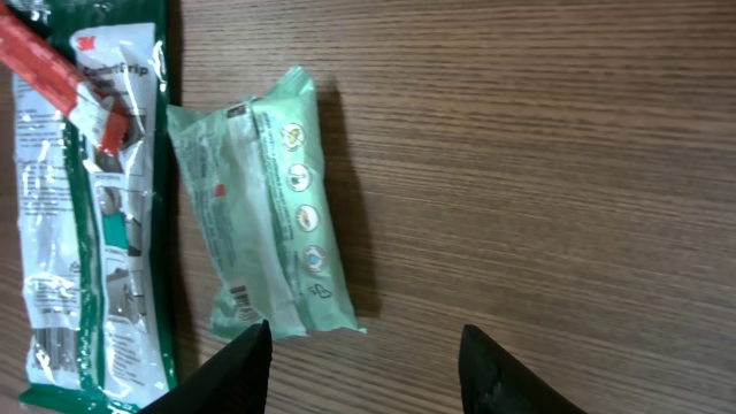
Q: The light-green pouch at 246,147 — how much sideways and how much up or down to line up, in mm?
A: left: 56 mm, up: 23 mm
Q: What's the horizontal offset of the packet at 93,178 from the tool tip in this view, in mm?
A: left: 171 mm
Q: Forward distance along the tool axis, fingertips to the packet at 93,178, in mm?
A: approx. 145 mm
Q: Determine if the end effector, advanced 70 mm along its pointing direction, would still be short of the light-green pouch. Reply YES or NO.
A: YES
